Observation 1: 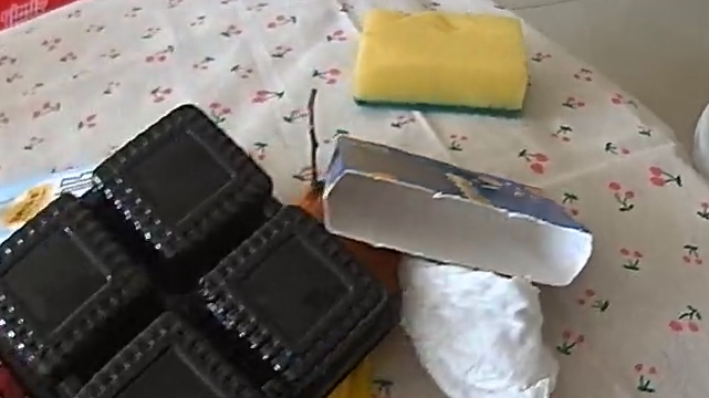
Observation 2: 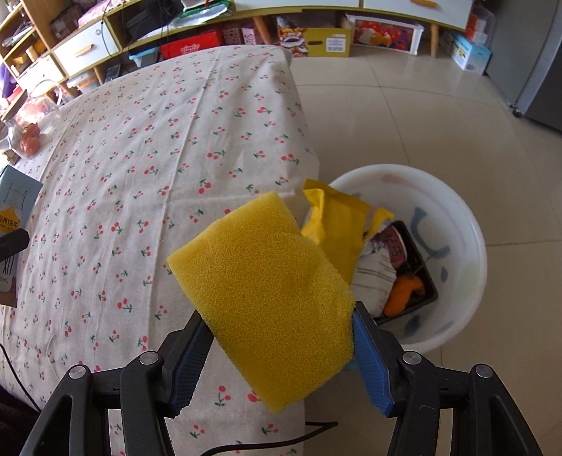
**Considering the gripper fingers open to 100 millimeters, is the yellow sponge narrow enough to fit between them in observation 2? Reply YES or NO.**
YES.

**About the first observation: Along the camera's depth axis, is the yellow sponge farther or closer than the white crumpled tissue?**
Farther.

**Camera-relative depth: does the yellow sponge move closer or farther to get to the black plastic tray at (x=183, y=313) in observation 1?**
Closer.

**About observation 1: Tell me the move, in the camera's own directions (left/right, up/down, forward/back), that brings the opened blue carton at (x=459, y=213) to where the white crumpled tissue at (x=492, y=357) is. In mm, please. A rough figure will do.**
Right: 10 millimeters, down: 47 millimeters, back: 4 millimeters.

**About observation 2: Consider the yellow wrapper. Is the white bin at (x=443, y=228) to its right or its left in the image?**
Right.

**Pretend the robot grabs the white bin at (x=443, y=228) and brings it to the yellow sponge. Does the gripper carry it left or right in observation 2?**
Left.

